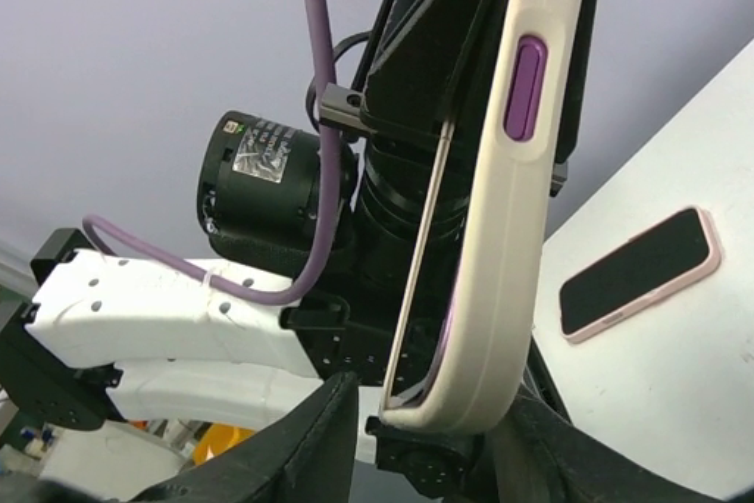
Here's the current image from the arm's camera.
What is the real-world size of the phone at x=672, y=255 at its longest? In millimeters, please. 150mm.
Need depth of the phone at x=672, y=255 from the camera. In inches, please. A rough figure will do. 19in.
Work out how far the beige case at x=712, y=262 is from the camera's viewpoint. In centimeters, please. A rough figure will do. 44cm.
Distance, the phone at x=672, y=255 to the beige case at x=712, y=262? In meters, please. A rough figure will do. 0.04m.
